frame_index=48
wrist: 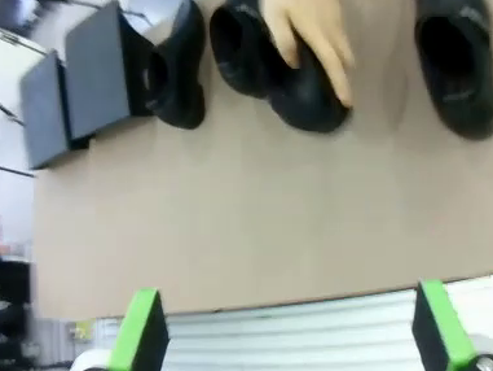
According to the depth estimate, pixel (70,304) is 101.3 centimeters from the camera.
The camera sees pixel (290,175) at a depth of 66.8 centimeters.
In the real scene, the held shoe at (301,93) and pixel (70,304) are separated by 75.1 centimeters, point to point.
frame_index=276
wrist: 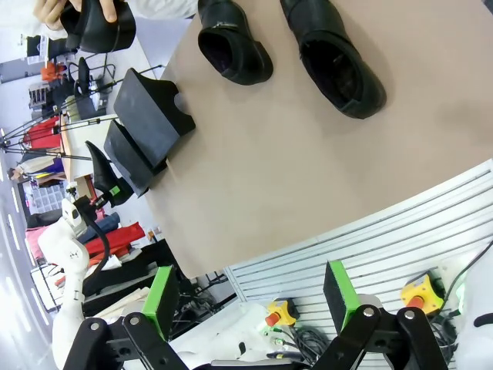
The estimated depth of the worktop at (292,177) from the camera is 54.6 centimeters.
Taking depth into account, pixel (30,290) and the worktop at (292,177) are 575.7 centimeters apart.
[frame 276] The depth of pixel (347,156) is 44.6 centimeters.
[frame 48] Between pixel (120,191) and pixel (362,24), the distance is 57.8 centimeters.
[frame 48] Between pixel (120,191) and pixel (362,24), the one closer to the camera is pixel (362,24).
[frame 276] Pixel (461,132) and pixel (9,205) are 628.2 centimeters apart.
